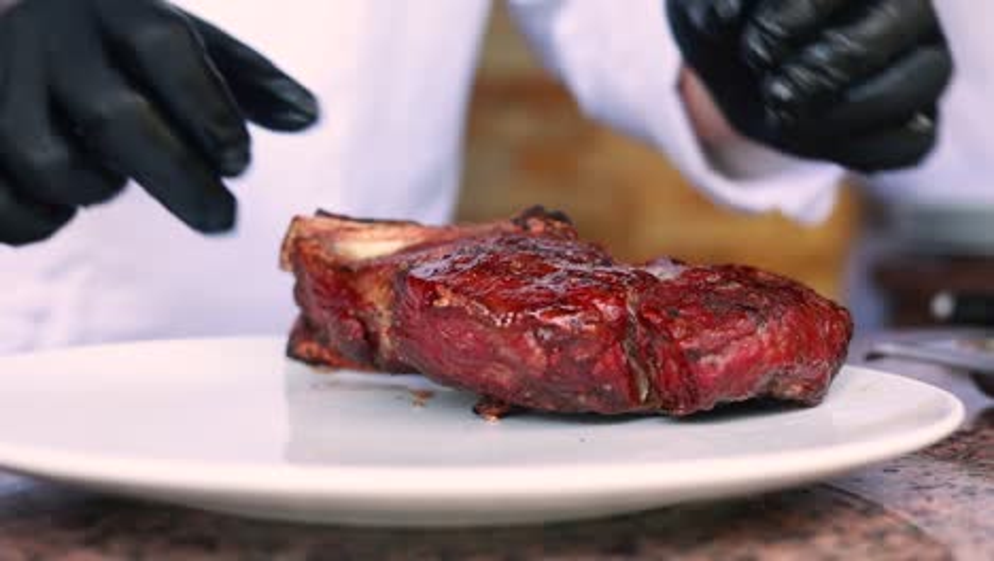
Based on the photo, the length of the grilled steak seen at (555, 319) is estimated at 19.0 centimeters.
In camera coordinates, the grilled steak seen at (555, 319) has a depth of 68.1 centimeters.
